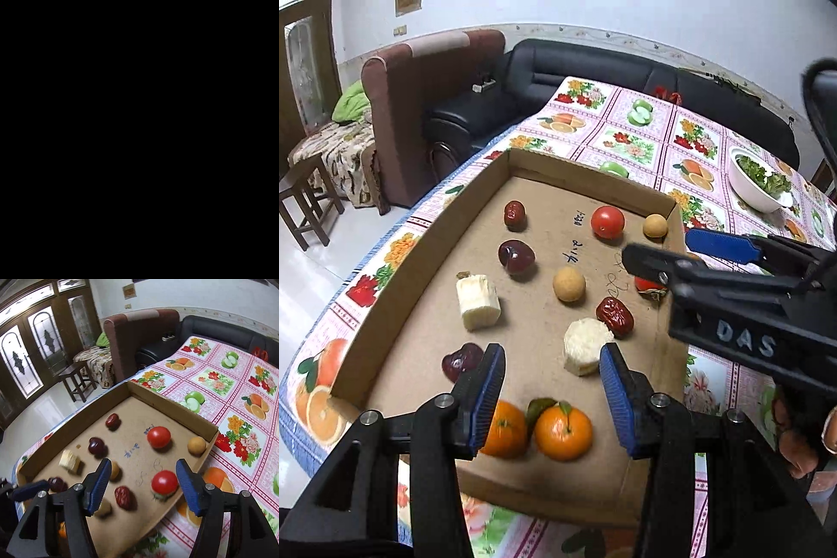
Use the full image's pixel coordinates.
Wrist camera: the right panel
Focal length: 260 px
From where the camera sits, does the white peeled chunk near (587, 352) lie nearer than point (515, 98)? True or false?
True.

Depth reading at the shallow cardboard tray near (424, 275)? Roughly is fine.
Roughly 8 inches.

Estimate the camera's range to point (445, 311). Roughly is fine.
Roughly 8 inches.

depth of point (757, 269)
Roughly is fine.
Roughly 11 inches.

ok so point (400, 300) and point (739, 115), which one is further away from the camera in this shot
Point (739, 115).

